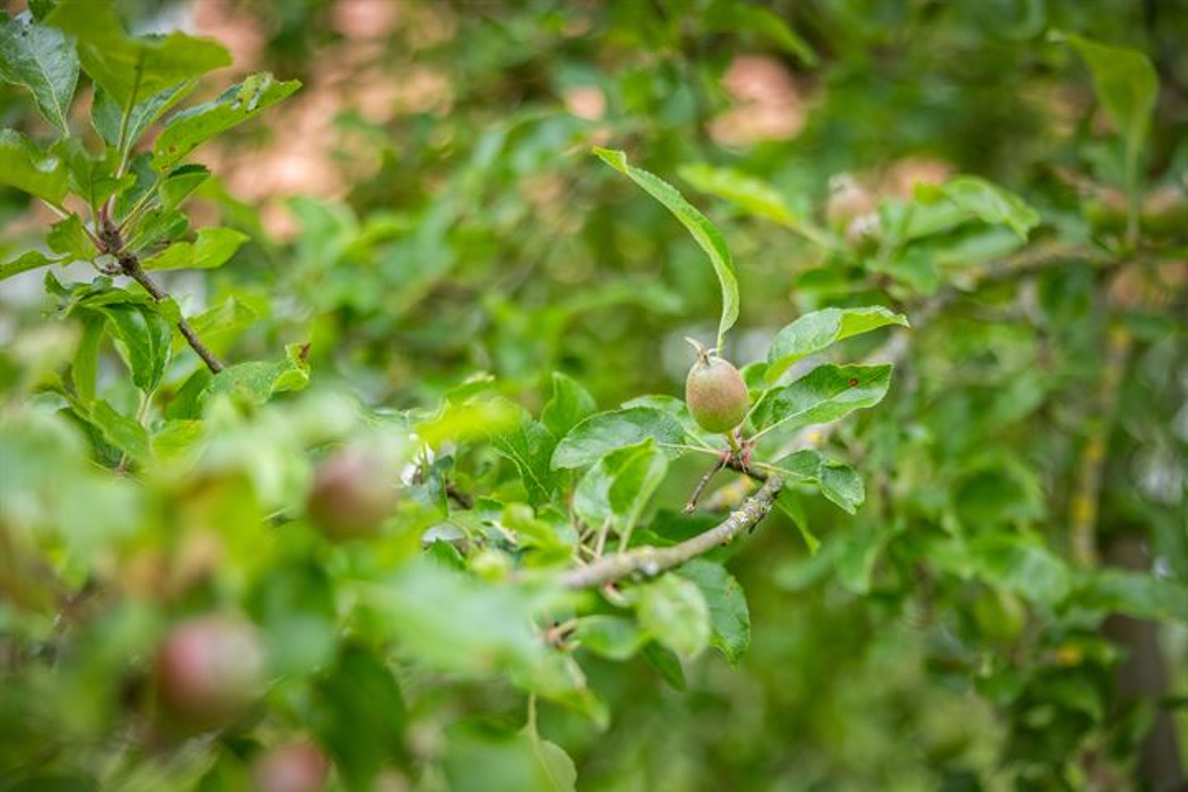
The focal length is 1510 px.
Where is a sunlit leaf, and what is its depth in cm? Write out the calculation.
Location: (693, 228)
Endpoints: (609, 149), (738, 312)
Size in pixels = √((738 − 609)² + (312 − 149)²) = 208 px
True size ≈ 8.1 cm
Distance from the camera = focal length × true size ÷ size in pixels = 1510 × 8.1 ÷ 208 = 58.8 cm
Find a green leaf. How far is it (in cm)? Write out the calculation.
Location: (474, 629)
Endpoints: (370, 584), (588, 688)
Size in pixels = √((588 − 370)² + (688 − 584)²) = 242 px
True size ≈ 6.8 cm
Distance from the camera = focal length × true size ÷ size in pixels = 1510 × 6.8 ÷ 242 = 42.4 cm
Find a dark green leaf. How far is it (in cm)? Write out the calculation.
Location: (616, 434)
Endpoints: (553, 452), (675, 421)
Size in pixels = √((675 − 553)² + (452 − 421)²) = 126 px
True size ≈ 4.9 cm
Distance from the camera = focal length × true size ÷ size in pixels = 1510 × 4.9 ÷ 126 = 58.7 cm
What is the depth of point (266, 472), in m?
0.417
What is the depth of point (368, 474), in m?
0.441
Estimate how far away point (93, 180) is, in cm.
56.8
